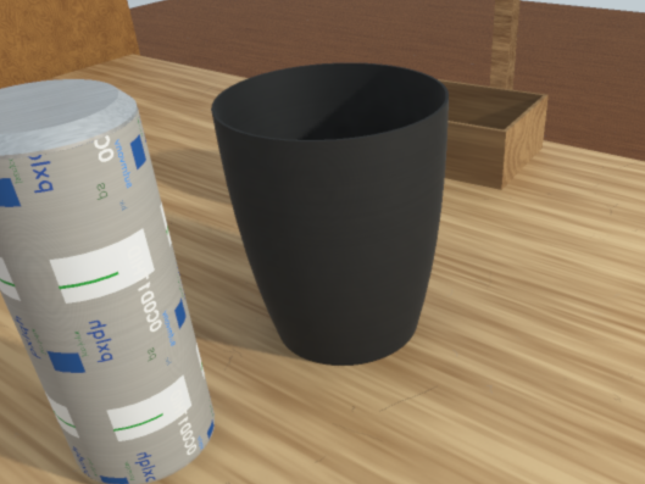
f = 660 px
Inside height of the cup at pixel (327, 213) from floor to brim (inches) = 4.2
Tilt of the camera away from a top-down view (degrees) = 60
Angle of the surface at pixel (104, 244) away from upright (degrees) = 0
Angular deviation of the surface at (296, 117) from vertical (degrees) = 2
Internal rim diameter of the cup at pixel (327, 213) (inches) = 3.5
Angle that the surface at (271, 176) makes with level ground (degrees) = 89
